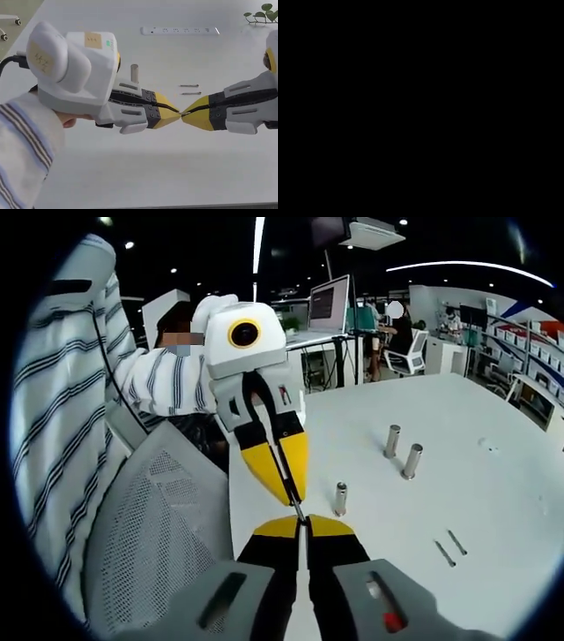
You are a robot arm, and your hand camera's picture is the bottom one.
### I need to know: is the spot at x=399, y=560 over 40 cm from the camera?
No.

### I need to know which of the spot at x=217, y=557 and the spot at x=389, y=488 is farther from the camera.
The spot at x=389, y=488.

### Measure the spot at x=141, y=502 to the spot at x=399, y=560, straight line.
34.0 cm.

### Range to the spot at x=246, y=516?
26.1 cm.

